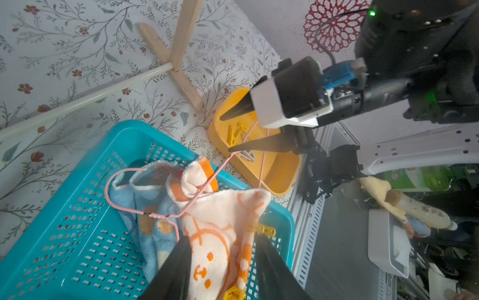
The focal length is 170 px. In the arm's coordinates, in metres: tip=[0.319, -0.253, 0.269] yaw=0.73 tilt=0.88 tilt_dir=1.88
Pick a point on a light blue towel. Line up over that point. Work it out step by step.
Light blue towel: at (145, 208)
Where the gripper would land: (176, 221)
Offset right in the picture ≈ -0.043 m
Offset up in the picture ≈ 0.017 m
Picture right, in the arm's axes = (cos(yaw), sin(yaw)) = (cos(0.73), sin(0.73)) = (0.745, 0.667)
Picture up, in the arm's axes = (-sin(yaw), cos(yaw)) = (-0.667, 0.745)
Move = offset right × picture right + offset up × picture up = -0.043 × (0.745, 0.667) + 0.017 × (-0.667, 0.745) = (-0.043, -0.016) m
Target = tip + move = (0.319, -0.253) + (-0.043, -0.016) = (0.276, -0.269) m
Distance to move = √((-0.043)² + (-0.016)²) = 0.046 m
Lined up before moving (within 0.02 m)? 0.046 ≥ 0.02, so no
